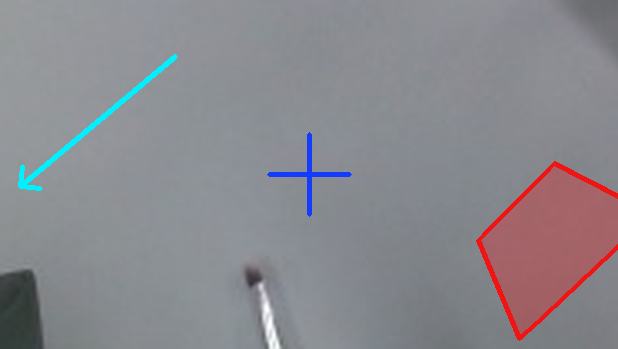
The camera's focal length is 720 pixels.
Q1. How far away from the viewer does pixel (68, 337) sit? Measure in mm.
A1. Pixel (68, 337) sits about 167 mm away.

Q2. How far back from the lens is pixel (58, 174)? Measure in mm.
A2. 183 mm from the camera.

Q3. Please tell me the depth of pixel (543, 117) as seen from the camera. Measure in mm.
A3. The depth is 179 mm.

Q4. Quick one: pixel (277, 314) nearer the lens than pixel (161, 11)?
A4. yes

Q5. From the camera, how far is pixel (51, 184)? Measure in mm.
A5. Roughly 182 mm from the viewpoint.

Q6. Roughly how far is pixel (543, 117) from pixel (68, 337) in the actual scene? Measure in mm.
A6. About 126 mm.

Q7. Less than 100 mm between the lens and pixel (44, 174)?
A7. no

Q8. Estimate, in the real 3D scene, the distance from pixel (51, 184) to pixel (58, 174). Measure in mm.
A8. About 3 mm.

